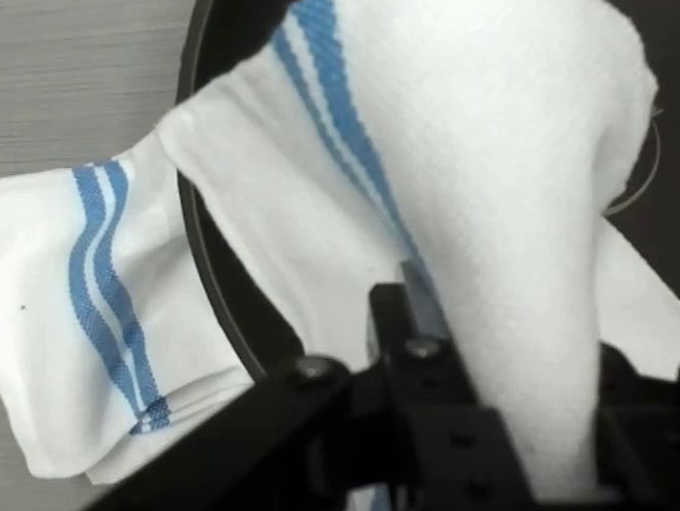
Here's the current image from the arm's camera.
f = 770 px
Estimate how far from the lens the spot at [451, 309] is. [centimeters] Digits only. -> 12.9
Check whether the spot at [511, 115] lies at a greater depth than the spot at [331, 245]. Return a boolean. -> false
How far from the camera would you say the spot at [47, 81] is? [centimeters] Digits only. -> 36.1
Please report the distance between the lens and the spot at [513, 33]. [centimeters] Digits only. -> 13.1
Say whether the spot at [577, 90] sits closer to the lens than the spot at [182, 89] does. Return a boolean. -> true
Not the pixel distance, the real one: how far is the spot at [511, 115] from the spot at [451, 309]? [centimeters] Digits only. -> 3.4
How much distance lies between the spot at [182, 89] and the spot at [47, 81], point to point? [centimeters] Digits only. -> 10.3
